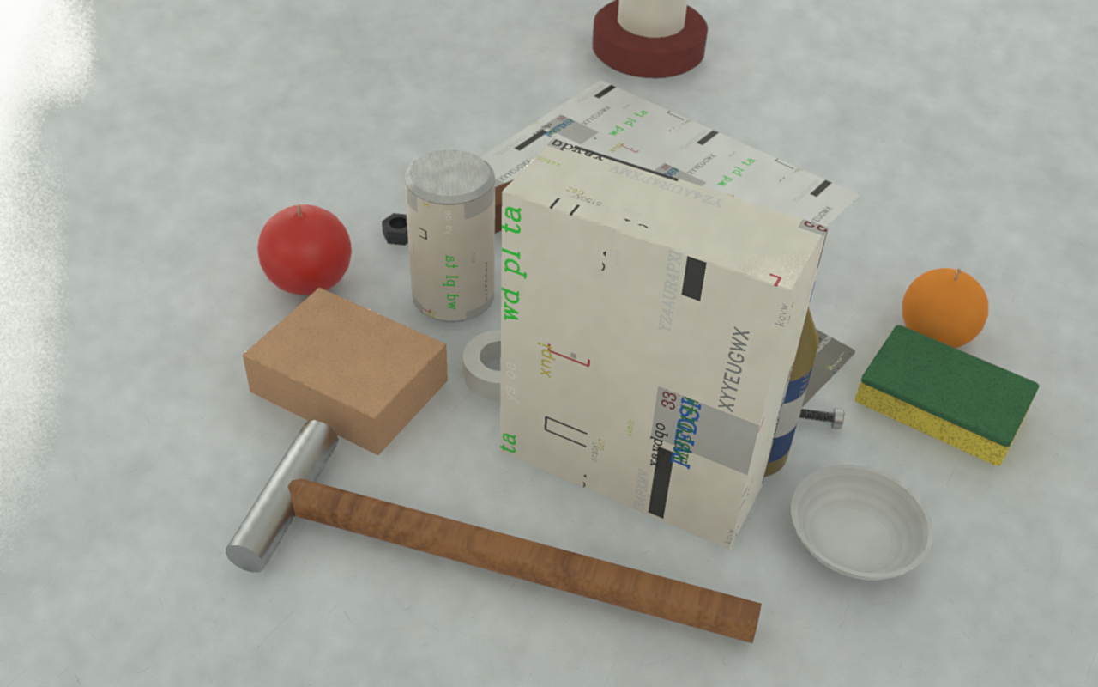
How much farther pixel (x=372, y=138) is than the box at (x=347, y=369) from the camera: 27.8 cm.
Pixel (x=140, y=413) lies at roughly 81.6 cm from the camera.
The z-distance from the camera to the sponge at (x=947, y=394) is 82.0 cm.
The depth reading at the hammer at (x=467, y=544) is 71.5 cm.
